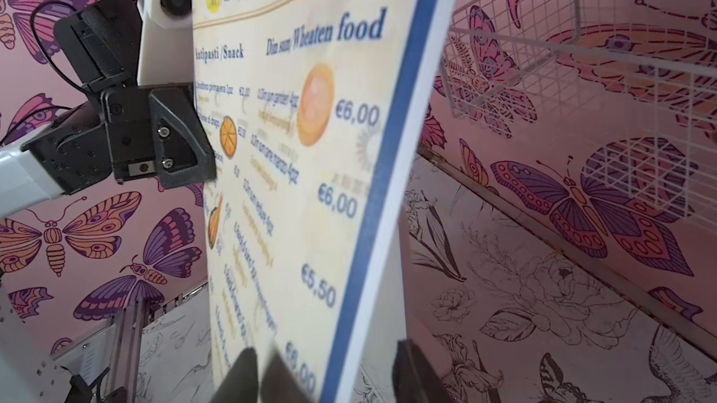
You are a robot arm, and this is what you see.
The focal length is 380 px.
Operator: In this picture, how far from the camera is the narrow rack near 673,56?
Robot: ~13.1 inches
Operator: Would the gripper have to move left or right to meet the narrow rack near 673,56?
Robot: right
